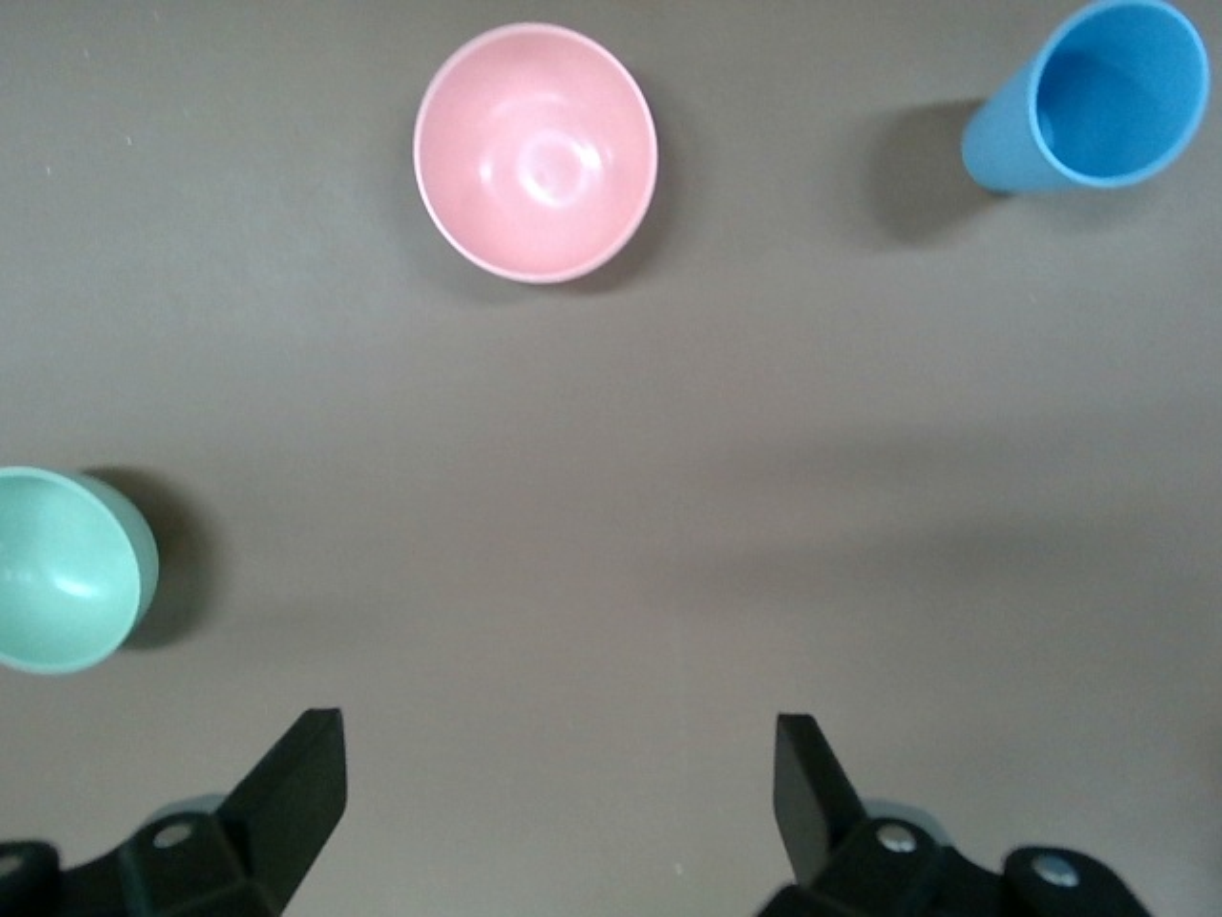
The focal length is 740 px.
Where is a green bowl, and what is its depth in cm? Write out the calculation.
Location: (79, 549)
Edge pixels: (79, 474), (79, 669)
Size in the image = 669 - 474 = 195 px
True size ~ 12.8 cm
Distance from the camera = focal length * true size / size in the image = 740 * 12.8 / 195 = 48.6 cm
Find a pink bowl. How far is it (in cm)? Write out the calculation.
Location: (537, 142)
Edge pixels: (415, 152), (655, 152)
Size in the image = 655 - 415 = 240 px
True size ~ 13.8 cm
Distance from the camera = focal length * true size / size in the image = 740 * 13.8 / 240 = 42.5 cm
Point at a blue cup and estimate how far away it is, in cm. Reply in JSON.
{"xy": [1104, 106], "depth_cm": 40.8}
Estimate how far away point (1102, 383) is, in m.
0.48
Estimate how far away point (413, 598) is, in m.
0.52
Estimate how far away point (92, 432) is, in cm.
50.9
